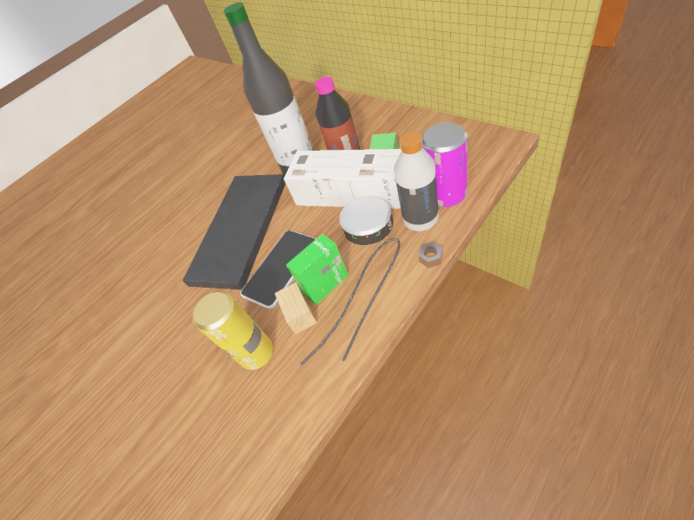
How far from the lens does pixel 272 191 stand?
2.459 ft

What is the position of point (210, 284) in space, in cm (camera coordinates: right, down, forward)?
(-22.6, 4.1, 66.0)

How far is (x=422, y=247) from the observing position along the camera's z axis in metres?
0.599

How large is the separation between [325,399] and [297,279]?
0.167 m

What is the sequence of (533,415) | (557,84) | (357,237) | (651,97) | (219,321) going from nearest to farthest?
(219,321)
(357,237)
(557,84)
(533,415)
(651,97)

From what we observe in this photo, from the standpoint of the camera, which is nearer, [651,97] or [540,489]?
[540,489]

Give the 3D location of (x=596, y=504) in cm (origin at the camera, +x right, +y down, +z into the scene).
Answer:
(59.5, 58.5, 95.3)

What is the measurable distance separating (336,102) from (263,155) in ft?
0.839

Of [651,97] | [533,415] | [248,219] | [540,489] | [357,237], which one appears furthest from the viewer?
[651,97]

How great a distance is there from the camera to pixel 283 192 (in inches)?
30.39

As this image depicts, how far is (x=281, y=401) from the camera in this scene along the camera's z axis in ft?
1.728

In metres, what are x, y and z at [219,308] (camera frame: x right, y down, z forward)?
(-0.151, 0.057, 0.471)

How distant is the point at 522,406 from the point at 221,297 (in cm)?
97.3

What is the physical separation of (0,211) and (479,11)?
117.1cm

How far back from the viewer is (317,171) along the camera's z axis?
680 millimetres

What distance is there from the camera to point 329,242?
1.831ft

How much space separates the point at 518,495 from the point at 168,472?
0.879m

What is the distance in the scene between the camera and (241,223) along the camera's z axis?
2.353 ft

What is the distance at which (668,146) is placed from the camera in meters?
1.522

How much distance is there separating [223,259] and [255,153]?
0.990 feet

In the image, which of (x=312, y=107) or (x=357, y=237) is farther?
(x=312, y=107)

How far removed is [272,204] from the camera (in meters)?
0.737

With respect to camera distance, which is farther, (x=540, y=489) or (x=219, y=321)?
(x=540, y=489)
